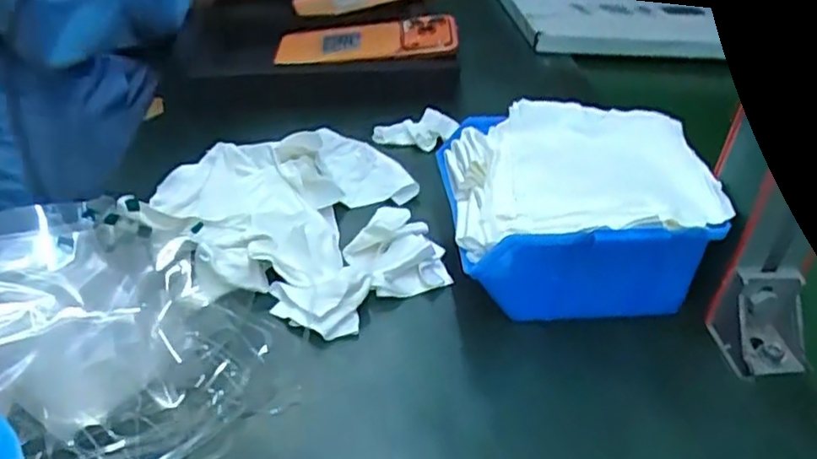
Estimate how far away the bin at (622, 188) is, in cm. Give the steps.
Endpoints: (452, 212), (735, 212)
Actual span ≈ 16.2 cm
Span in the image = 735 - 452 = 283 px
Focal length ≈ 670 px
Distance from the camera = focal length × actual span / span in the image = 670 × 16.2 / 283 = 38.4 cm
